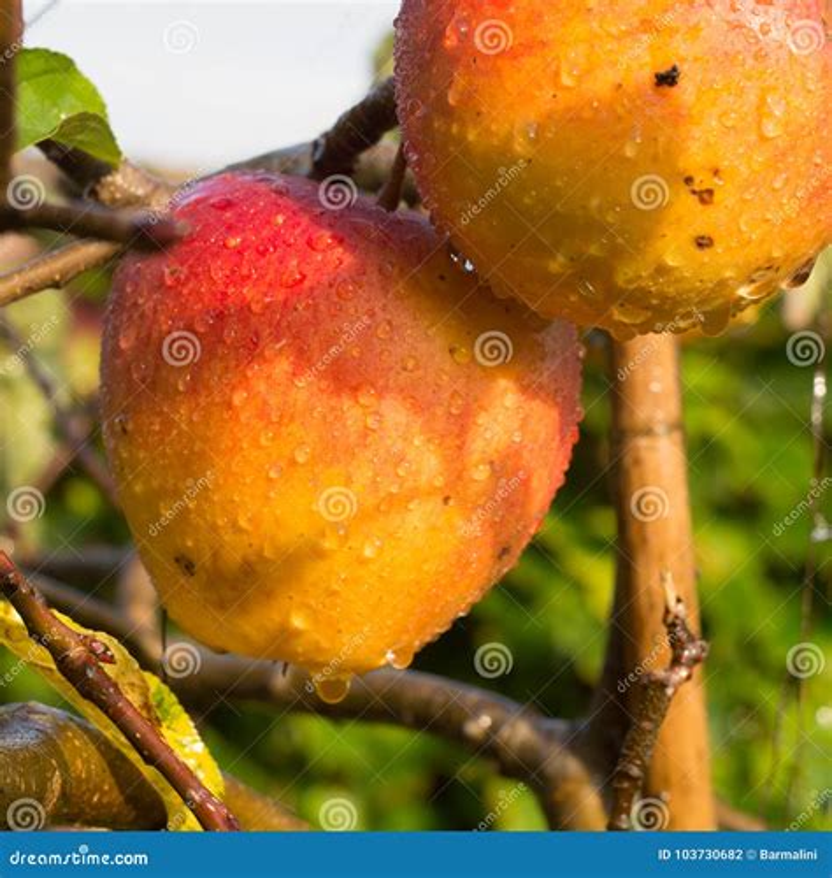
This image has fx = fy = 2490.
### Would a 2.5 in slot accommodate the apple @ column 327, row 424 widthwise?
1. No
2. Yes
1

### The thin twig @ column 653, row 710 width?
0.2 in

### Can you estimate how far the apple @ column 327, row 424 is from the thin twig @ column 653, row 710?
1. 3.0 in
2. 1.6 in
1

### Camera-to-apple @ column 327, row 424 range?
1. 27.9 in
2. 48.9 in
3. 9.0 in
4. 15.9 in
4

